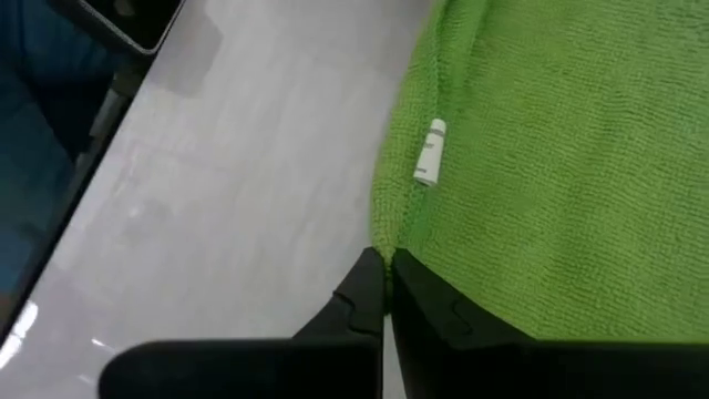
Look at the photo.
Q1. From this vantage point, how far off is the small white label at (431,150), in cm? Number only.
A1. 12.8

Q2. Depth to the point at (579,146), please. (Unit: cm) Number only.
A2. 12.4

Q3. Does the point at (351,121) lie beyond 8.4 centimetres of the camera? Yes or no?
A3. Yes

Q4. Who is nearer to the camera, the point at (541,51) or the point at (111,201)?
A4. point at (541,51)

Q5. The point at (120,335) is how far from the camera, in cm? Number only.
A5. 15.9

